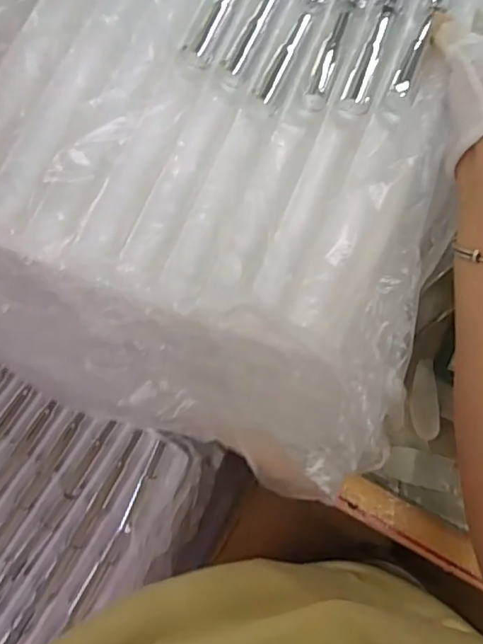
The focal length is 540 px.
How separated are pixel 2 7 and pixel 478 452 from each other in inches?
15.91

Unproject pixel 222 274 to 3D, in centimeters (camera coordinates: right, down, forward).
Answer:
(-1.0, -3.2, 33.1)

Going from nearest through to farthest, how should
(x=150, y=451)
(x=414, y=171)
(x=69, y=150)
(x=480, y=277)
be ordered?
(x=414, y=171) → (x=480, y=277) → (x=69, y=150) → (x=150, y=451)

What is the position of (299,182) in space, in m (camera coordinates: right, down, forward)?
(0.037, -0.090, 0.328)

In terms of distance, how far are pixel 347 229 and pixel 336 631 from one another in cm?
20.2

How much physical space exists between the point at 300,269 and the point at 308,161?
73 mm

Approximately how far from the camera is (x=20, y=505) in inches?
22.03

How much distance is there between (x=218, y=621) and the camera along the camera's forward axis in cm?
29.6

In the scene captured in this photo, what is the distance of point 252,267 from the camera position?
0.323 metres

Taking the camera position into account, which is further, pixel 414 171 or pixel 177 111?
pixel 177 111

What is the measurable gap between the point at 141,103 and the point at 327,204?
0.146m

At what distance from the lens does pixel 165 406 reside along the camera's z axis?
33.4 cm

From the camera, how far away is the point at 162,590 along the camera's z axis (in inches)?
12.27

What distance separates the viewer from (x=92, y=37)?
34.7 centimetres

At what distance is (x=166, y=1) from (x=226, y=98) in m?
0.084

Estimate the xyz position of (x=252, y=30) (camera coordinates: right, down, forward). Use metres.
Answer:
(0.007, -0.211, 0.360)

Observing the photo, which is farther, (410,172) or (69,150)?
(69,150)

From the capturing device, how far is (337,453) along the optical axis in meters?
0.258

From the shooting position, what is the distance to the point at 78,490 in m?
0.556

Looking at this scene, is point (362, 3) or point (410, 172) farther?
point (362, 3)

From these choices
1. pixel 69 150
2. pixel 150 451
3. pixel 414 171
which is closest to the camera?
pixel 414 171

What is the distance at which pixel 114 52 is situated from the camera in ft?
1.148

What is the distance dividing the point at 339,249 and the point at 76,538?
0.401 metres
